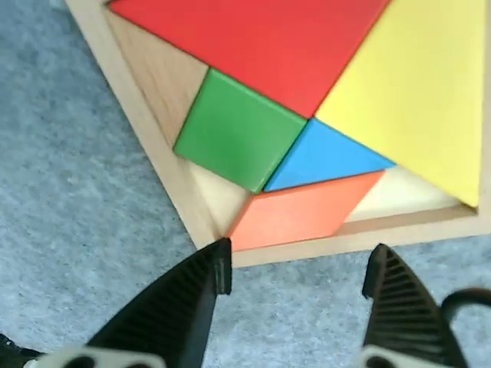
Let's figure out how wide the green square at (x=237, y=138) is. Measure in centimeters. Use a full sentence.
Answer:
The green square at (x=237, y=138) measures 3.6cm across.
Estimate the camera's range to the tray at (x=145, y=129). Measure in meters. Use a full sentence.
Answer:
The camera is separated from the tray at (x=145, y=129) by 0.126m.
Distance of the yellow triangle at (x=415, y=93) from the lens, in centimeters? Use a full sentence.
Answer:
The estimated depth of the yellow triangle at (x=415, y=93) from the camera is 10.8cm.
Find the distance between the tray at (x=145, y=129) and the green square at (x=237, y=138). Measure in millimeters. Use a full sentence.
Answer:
The actual distance between the tray at (x=145, y=129) and the green square at (x=237, y=138) is close to 34mm.
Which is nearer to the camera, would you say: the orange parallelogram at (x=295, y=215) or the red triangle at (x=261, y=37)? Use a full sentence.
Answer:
Of the orange parallelogram at (x=295, y=215) and the red triangle at (x=261, y=37), the camera is closer to the red triangle.
